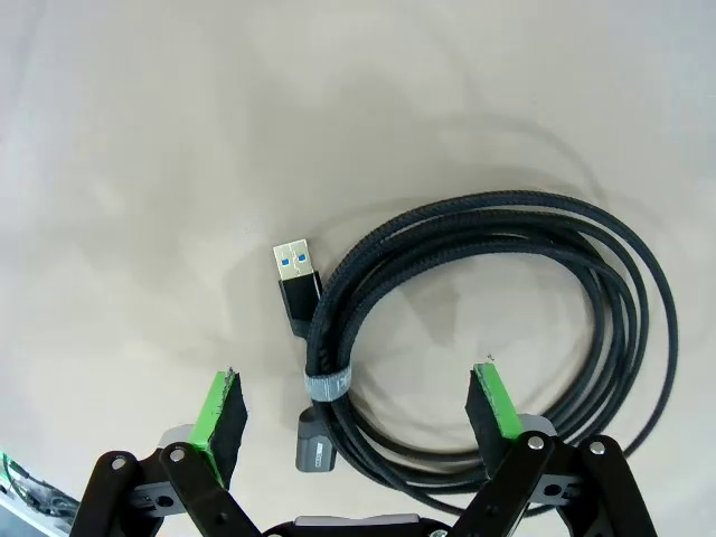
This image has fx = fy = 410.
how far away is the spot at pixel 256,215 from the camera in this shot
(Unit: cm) 14.2
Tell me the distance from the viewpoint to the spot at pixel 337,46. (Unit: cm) 11.8
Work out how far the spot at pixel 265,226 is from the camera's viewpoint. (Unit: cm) 14.3
